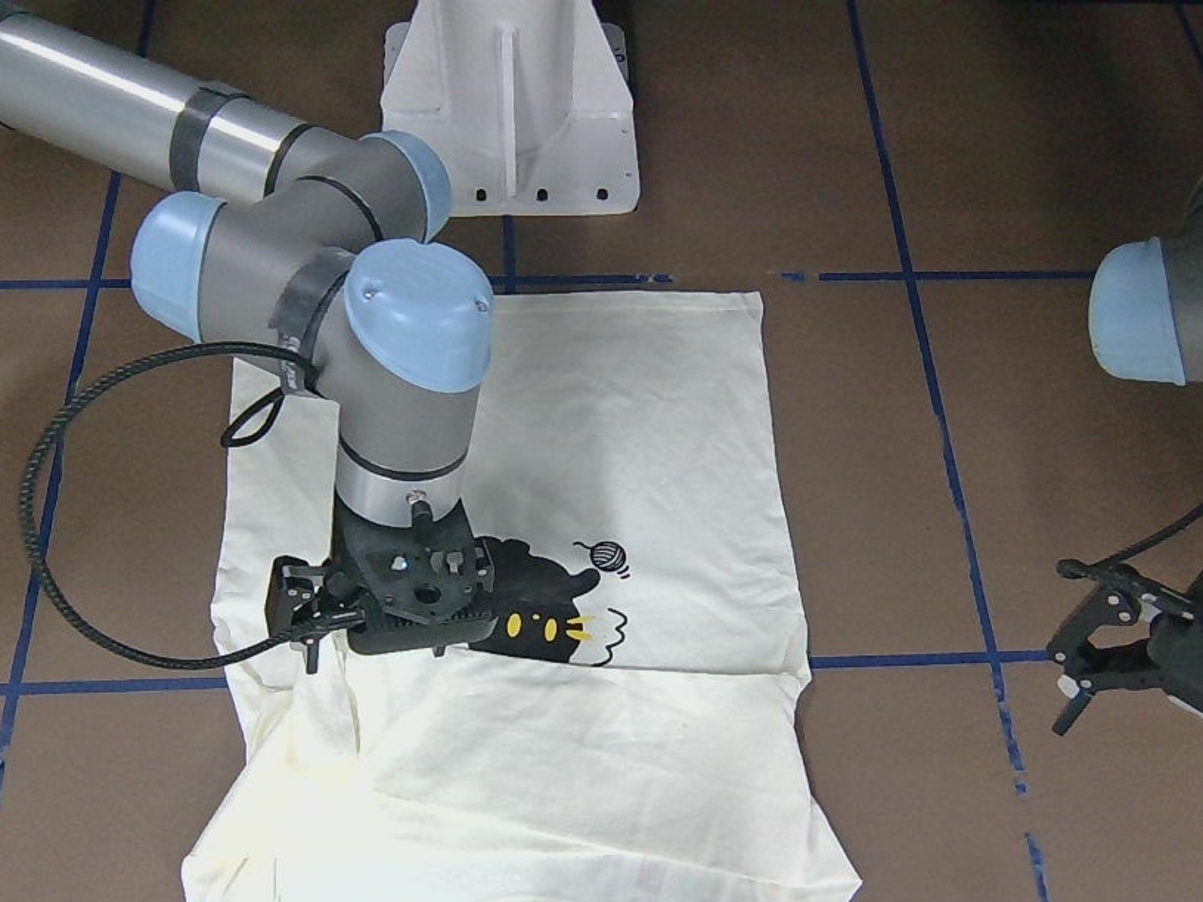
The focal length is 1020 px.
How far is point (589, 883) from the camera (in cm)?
76.1
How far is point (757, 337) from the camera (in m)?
0.98
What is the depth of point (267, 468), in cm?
89.3
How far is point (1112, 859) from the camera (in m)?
0.79
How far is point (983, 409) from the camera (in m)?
0.97
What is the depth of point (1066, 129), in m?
1.12
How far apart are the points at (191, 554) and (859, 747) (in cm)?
57.6
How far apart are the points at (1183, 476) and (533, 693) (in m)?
0.63
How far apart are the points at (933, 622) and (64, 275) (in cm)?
86.4
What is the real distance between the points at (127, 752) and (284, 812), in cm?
13.6
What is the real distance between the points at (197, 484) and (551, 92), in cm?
50.9
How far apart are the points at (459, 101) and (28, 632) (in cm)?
64.1
